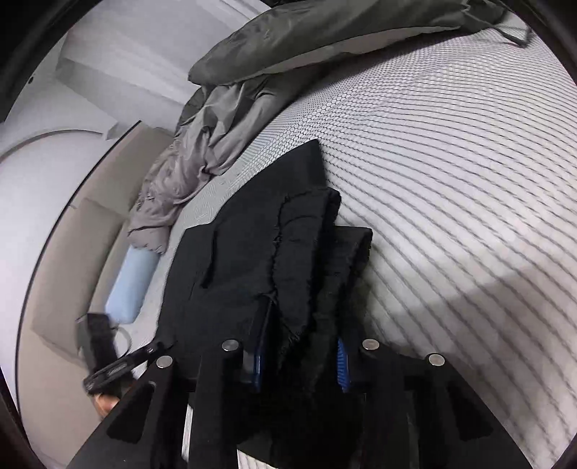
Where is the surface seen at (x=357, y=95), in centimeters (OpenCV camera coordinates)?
(10.7, -26.2, 31.5)

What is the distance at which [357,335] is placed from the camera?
0.084m

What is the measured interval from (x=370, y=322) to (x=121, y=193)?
79.92 inches

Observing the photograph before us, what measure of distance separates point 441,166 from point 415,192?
0.111 feet

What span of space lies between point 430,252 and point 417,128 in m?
0.142

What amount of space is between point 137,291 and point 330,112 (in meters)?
1.020

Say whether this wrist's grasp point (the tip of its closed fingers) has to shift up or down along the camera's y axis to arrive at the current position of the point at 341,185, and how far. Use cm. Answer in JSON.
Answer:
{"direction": "up", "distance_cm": 9.7}

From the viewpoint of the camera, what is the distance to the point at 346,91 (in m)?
0.356

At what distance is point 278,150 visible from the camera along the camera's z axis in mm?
428

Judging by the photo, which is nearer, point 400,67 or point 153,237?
point 400,67

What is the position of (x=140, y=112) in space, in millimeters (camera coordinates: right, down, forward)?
(-1663, -1413, 1604)

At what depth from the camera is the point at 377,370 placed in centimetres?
6.1

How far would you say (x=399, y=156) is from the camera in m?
0.180

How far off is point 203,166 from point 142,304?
664 mm

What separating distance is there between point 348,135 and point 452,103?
14.5 cm

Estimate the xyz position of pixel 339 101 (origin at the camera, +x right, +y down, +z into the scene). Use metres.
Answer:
(0.082, -0.272, 0.352)

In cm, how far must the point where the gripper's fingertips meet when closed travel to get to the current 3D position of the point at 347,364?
6.4

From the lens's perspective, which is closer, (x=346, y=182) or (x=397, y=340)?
(x=397, y=340)

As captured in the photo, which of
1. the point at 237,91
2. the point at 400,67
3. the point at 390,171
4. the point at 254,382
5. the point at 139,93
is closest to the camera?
the point at 254,382

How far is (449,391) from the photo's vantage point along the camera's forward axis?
0.046 m

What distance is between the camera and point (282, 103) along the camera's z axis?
61.5cm

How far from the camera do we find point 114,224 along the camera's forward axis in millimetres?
1281

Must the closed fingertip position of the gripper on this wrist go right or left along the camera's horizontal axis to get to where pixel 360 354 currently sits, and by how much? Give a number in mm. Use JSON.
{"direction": "right", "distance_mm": 22}

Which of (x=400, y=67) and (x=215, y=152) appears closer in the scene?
(x=400, y=67)

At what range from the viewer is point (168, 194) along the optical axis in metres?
0.911

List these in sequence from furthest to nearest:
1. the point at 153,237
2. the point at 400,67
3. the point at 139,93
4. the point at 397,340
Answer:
the point at 139,93
the point at 153,237
the point at 400,67
the point at 397,340

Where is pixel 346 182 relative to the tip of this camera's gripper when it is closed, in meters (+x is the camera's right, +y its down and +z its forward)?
(0.049, -0.100, 0.085)
